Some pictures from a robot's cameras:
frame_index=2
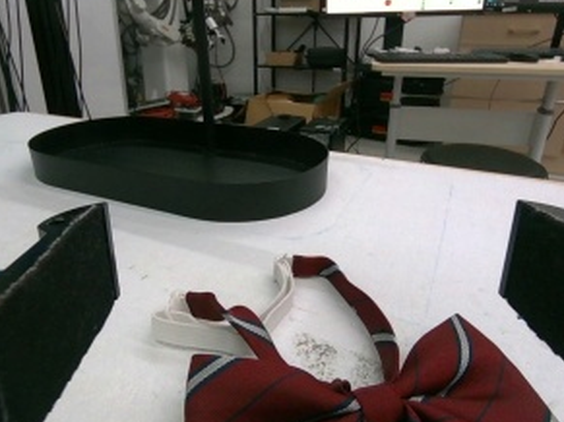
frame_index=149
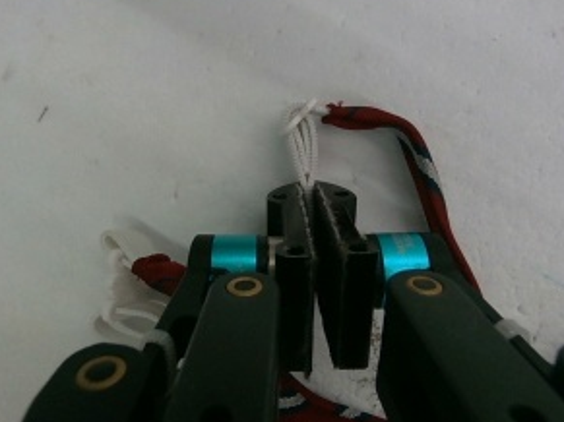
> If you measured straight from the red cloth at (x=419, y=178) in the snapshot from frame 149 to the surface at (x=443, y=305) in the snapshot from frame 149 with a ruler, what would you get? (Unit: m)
I'd say 0.05 m.
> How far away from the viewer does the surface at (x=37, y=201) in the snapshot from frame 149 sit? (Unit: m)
It's roughly 0.11 m from the lens.
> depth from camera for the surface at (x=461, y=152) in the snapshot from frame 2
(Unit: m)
About 1.24 m from the camera.
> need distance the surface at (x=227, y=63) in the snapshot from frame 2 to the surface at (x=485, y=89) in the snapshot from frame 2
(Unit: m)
It's about 2.12 m.
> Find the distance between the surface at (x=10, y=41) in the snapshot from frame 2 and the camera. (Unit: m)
Looks like 1.21 m.
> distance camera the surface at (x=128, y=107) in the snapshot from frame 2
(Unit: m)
2.83 m from the camera.
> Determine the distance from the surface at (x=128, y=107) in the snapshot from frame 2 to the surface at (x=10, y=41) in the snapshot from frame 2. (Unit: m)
I'd say 1.64 m.
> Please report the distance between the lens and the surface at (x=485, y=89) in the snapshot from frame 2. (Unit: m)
Approximately 2.22 m.
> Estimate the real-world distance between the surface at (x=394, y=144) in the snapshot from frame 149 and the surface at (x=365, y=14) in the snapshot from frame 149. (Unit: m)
Straight line: 0.03 m.
